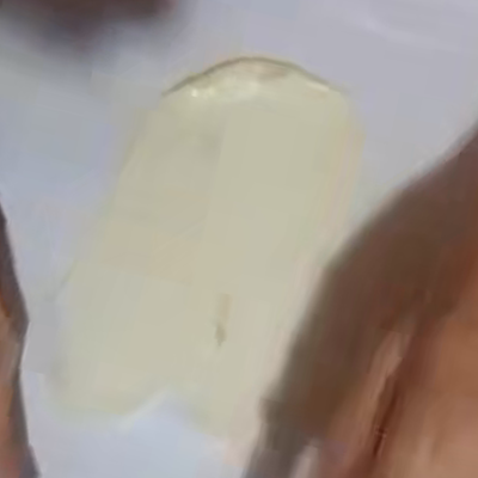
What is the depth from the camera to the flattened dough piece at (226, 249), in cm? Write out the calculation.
Edge pixels: (279, 59), (121, 414)
Actual span parallel to the image plane: about 15.7 cm
Span in the image = sqrt((279 - 121)^2 + (414 - 59)^2) = 389 px
Focal length: about 890 px
Depth = focal length * actual span / span in the image = 890 * 15.7 / 389 = 35.9 cm
